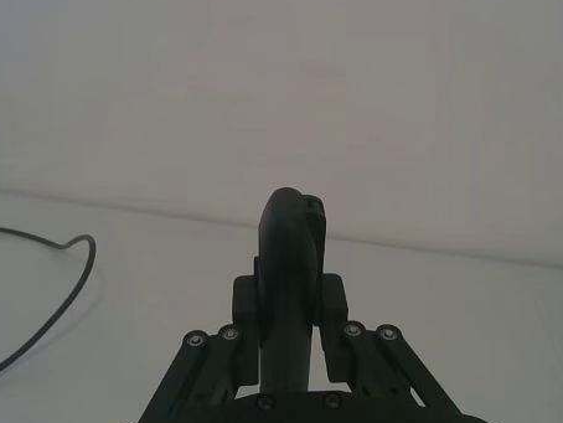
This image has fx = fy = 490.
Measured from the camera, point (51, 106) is 52.2 centimetres away.
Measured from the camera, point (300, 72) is 44.4 centimetres away.
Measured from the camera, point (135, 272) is 44.1 centimetres away.
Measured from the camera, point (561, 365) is 36.2 centimetres away.
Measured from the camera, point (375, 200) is 48.6 centimetres away.
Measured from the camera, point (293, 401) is 11.6 centimetres away.
